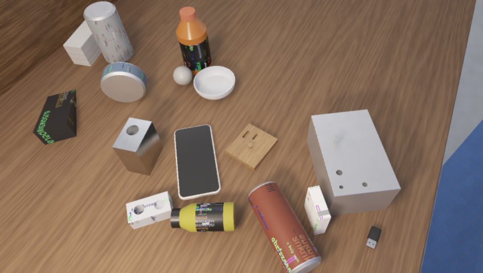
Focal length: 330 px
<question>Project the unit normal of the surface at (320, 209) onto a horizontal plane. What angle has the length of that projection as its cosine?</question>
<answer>Roughly 90°.</answer>
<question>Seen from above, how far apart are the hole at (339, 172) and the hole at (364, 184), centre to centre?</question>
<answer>Roughly 1.5 inches.</answer>
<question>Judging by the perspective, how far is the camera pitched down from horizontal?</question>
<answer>Roughly 54°.</answer>
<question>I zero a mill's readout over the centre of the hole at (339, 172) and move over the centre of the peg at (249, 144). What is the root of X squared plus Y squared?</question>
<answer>Roughly 6.3 inches.</answer>
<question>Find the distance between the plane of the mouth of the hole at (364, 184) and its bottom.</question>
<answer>Roughly 0.3 inches.</answer>
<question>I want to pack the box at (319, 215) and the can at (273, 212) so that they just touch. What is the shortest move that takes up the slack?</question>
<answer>Roughly 0.7 inches.</answer>
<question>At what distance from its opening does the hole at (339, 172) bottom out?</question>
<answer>Roughly 0.4 inches.</answer>
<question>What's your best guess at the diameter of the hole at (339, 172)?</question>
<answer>Roughly 0.4 inches.</answer>
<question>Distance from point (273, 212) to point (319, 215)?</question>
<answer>Roughly 2.6 inches.</answer>
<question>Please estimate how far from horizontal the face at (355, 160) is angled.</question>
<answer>Roughly 0°.</answer>
